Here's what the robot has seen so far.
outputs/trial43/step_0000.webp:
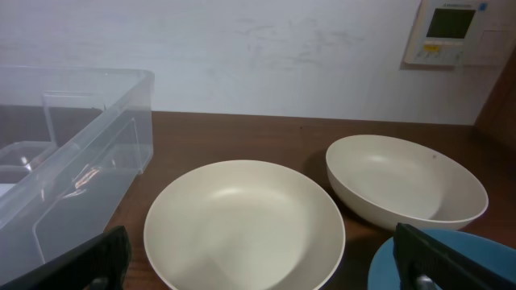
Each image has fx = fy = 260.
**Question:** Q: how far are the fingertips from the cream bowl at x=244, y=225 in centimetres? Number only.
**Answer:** 23.8

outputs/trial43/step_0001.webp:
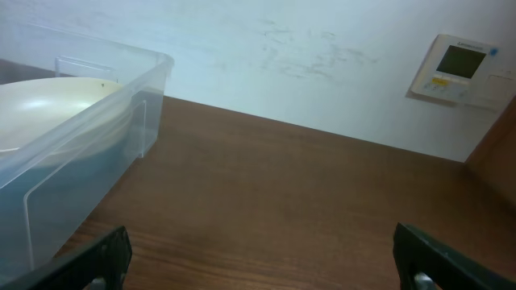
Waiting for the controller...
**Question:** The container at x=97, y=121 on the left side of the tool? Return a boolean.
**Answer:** True

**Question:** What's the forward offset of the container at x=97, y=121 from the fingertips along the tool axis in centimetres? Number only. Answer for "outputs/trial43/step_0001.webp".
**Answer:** 15.7

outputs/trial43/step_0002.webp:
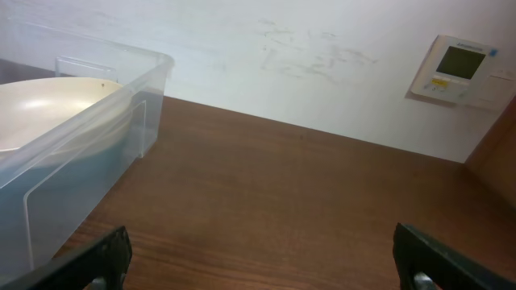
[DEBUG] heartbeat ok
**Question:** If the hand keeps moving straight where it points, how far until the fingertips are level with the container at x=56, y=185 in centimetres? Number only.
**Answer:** 10.9

